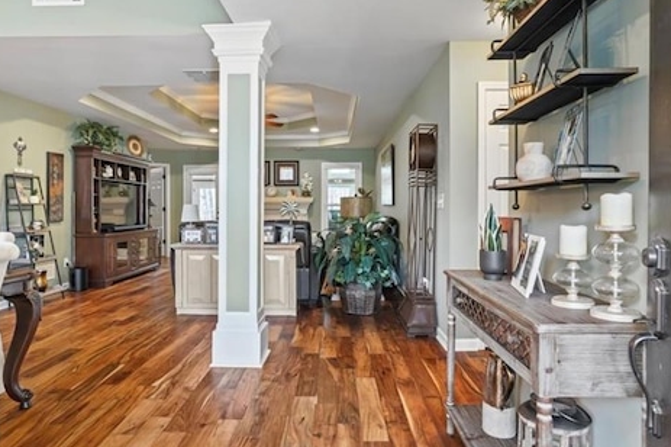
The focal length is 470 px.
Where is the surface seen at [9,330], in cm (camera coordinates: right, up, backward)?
(-291, -95, -416)

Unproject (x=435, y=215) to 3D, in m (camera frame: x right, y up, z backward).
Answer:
(0.86, 0.08, -4.08)

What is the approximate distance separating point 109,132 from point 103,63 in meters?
2.96

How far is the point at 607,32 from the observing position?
1.54 m

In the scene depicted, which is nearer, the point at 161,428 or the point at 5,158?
the point at 161,428

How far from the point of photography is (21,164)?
215 inches

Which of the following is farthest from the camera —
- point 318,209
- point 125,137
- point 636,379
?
point 318,209

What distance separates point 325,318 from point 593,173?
141 inches

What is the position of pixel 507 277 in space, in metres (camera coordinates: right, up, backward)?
(0.72, -0.22, -2.01)

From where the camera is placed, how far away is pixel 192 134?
863 centimetres

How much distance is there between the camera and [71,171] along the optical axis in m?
6.43

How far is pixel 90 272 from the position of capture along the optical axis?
6364 mm

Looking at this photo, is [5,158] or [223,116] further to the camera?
[5,158]

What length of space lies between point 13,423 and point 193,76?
10.7ft

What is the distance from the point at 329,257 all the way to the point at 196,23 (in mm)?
2749

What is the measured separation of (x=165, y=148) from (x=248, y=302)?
23.6 feet

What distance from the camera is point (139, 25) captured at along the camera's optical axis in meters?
3.43

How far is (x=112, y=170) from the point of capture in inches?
276

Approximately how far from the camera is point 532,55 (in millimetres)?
2173

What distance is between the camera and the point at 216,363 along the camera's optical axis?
3319mm

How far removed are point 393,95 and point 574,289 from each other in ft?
13.4

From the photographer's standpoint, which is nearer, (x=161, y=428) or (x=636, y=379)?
(x=636, y=379)

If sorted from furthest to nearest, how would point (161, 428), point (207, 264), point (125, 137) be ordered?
point (125, 137) → point (207, 264) → point (161, 428)
